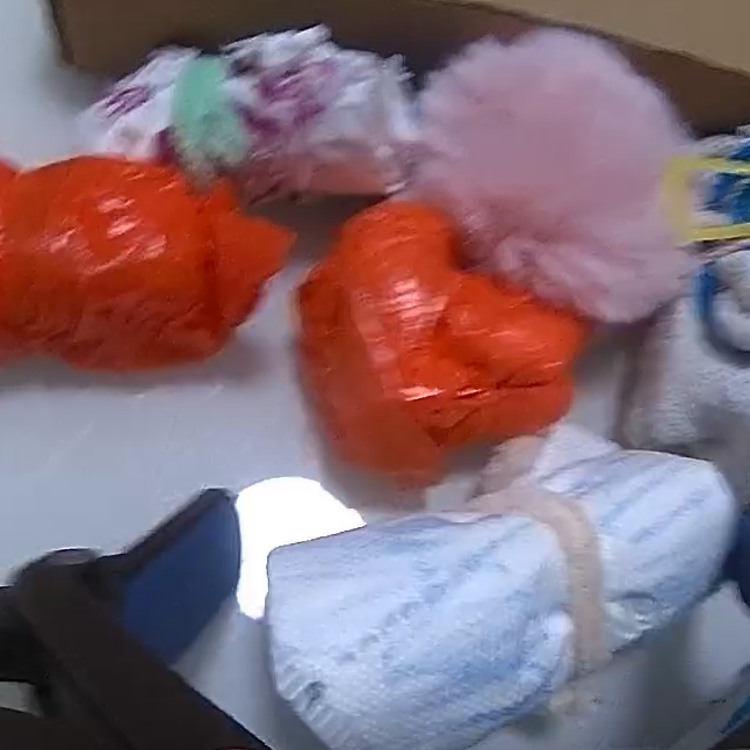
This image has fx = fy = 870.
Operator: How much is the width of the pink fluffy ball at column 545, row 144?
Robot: 0.047 m
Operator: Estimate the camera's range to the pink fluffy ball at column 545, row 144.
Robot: 0.158 m
